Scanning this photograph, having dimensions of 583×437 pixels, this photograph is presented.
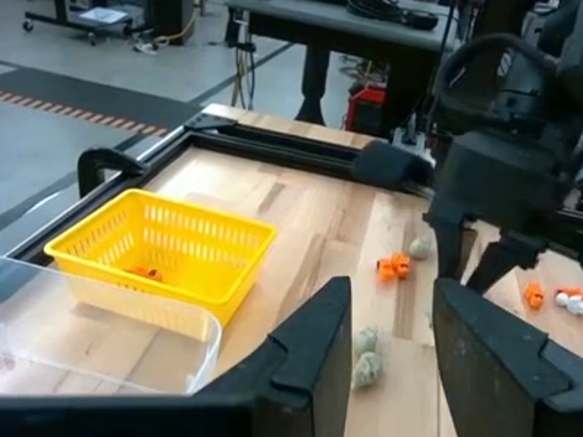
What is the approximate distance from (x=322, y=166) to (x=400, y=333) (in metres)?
0.309

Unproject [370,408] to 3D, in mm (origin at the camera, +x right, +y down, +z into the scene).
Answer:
(60, 142, 349)

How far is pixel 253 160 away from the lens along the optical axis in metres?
0.682

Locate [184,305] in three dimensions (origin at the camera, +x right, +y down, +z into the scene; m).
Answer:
(-0.068, 0.057, 0.318)

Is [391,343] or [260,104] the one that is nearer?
[391,343]

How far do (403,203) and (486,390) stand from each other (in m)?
0.564

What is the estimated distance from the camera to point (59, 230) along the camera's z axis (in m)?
0.473

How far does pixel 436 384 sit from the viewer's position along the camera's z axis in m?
0.371

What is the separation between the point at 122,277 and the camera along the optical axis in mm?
370

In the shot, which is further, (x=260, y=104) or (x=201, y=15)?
(x=201, y=15)

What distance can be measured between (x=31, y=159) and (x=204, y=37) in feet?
8.995

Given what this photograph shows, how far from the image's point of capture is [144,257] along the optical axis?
0.478 meters

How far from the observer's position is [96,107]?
121.95 inches

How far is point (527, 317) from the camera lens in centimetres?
44.9

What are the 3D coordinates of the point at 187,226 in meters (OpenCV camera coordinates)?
(-0.097, 0.008, 0.467)

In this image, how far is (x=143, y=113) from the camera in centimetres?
311.1

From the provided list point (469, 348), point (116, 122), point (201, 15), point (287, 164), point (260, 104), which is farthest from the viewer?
point (201, 15)

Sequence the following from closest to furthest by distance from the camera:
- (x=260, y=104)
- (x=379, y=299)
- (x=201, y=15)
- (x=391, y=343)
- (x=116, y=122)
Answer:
(x=391, y=343), (x=379, y=299), (x=116, y=122), (x=260, y=104), (x=201, y=15)

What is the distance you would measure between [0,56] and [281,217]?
3944mm

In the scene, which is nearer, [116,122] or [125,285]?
[125,285]

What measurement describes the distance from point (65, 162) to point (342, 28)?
1984mm

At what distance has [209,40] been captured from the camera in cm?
471.5

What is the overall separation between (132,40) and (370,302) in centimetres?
454.4
